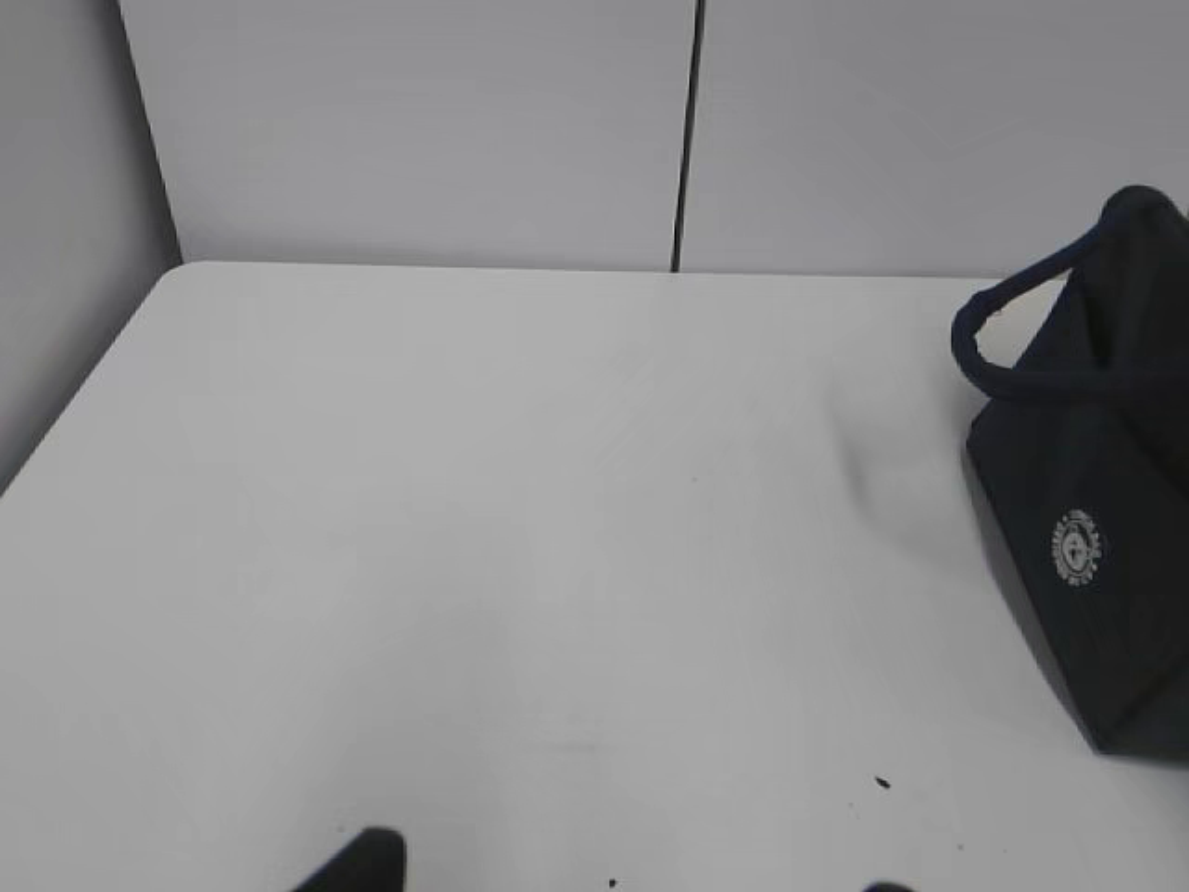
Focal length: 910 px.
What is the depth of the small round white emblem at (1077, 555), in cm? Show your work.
Actual size ≈ 3.3 cm
Opposite edges: (1077, 510), (1077, 586)
Size in the image = 586 - 510 = 76 px
Distance = focal length · actual size / size in the image = 910 · 3.3 / 76 = 39.5 cm
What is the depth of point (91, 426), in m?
0.559
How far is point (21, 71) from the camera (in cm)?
55.7
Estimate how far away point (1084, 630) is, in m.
0.390
